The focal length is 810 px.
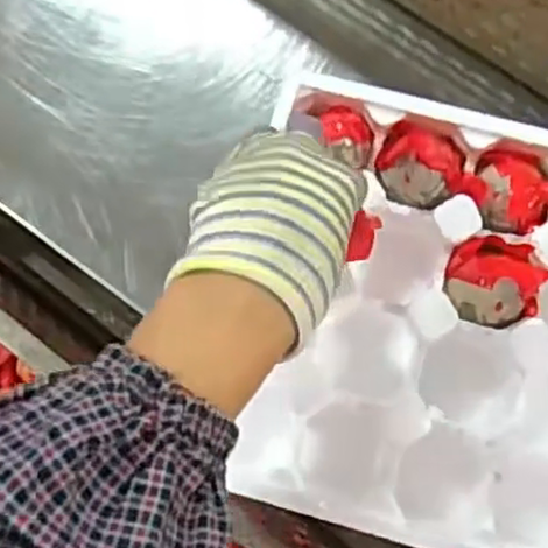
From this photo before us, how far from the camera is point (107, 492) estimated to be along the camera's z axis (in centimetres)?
28.9

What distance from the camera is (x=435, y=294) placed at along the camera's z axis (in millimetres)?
457

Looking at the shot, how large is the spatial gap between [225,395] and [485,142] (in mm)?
227

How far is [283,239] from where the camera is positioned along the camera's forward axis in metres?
0.348

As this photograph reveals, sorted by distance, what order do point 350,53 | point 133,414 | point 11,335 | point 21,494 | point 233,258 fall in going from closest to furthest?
point 21,494, point 133,414, point 233,258, point 350,53, point 11,335

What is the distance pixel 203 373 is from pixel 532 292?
208 mm

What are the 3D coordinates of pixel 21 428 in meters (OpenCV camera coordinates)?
(-0.084, 0.051, 0.285)

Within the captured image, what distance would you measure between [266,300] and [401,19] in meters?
0.310

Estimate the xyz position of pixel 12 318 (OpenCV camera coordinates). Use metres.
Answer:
(-0.200, 0.033, 0.648)

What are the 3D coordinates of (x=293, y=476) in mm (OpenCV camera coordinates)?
(11, 108, 449)

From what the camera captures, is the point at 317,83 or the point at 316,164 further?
the point at 317,83

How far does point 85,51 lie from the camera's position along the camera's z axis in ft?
1.894

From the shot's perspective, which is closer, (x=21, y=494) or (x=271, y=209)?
(x=21, y=494)

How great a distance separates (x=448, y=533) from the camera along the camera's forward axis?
435mm

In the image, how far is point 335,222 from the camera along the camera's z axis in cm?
36.3

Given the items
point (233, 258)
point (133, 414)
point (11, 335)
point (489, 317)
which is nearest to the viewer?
point (133, 414)

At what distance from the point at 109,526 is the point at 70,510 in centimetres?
1.4

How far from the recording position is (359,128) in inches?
18.27

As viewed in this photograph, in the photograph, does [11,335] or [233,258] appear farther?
[11,335]

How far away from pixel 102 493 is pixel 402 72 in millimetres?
377

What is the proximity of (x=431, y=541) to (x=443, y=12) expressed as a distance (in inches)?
12.83

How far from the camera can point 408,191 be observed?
46.1 cm

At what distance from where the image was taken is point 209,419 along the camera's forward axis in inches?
12.08
